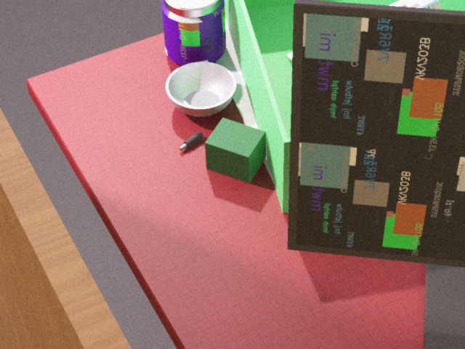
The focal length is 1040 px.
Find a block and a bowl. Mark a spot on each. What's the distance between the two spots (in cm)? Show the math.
Block: at (235, 150), depth ≈ 126.8 cm
Bowl: at (200, 88), depth ≈ 140.9 cm
Offset across the image ≈ 9.9 cm
Depth offset = 140.9 - 126.8 = 14.1 cm
Total distance = √(offset across the image² + depth offset²) = √(9.9² + 14.1²) = 17.2 cm
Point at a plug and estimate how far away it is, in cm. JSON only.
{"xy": [191, 140], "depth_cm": 133.4}
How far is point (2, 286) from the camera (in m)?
0.846
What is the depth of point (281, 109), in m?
1.380
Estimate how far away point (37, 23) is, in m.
2.582
